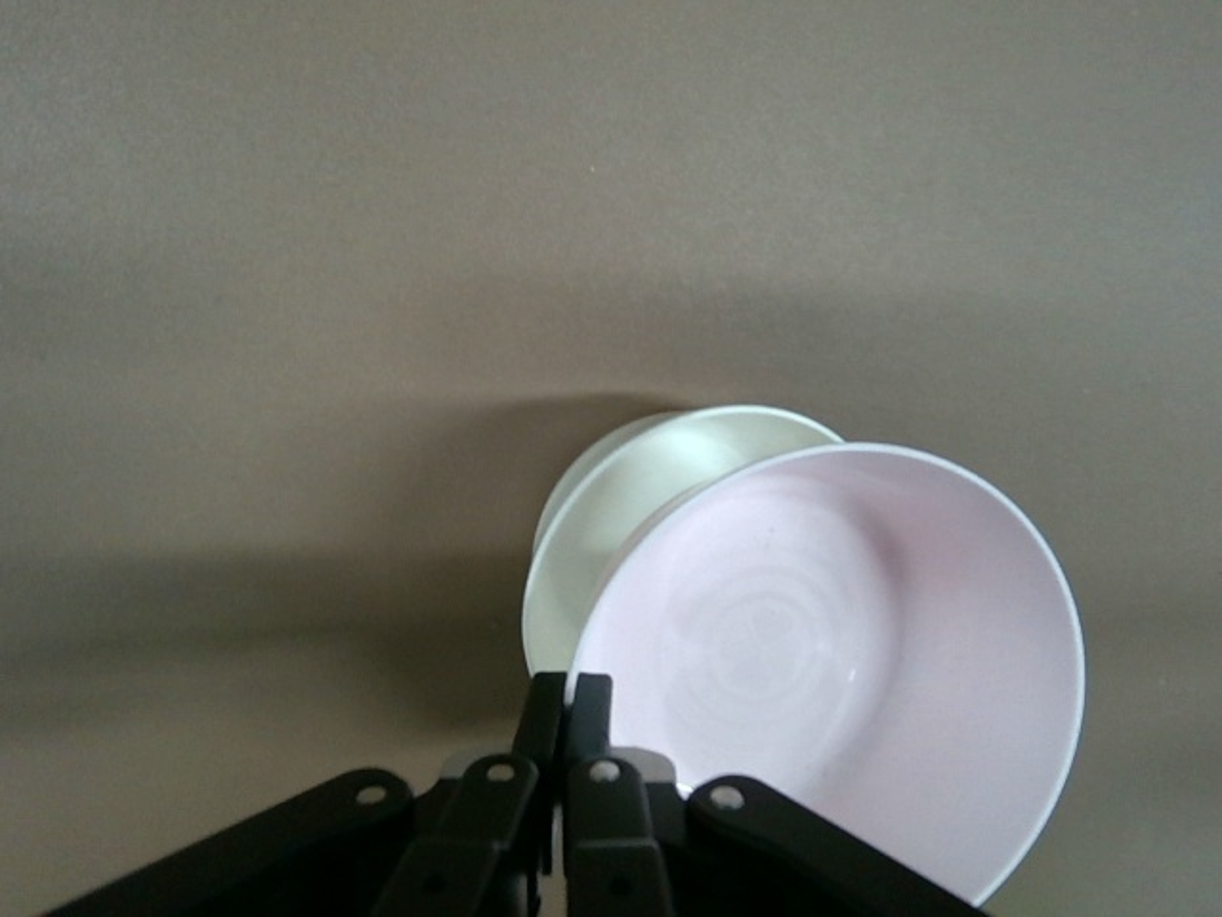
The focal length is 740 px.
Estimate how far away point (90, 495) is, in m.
0.198
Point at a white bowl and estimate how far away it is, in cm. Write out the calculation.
Pixel: (606, 520)
Edge pixels: (523, 604), (761, 406)
Size in pixels = sqrt((761 - 523)^2 + (604 - 406)^2) = 310 px
Real size: about 9.3 cm
Depth = focal length * real size / size in pixels = 740 * 9.3 / 310 = 22.2 cm
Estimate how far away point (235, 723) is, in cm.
22.5
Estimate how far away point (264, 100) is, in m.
0.185
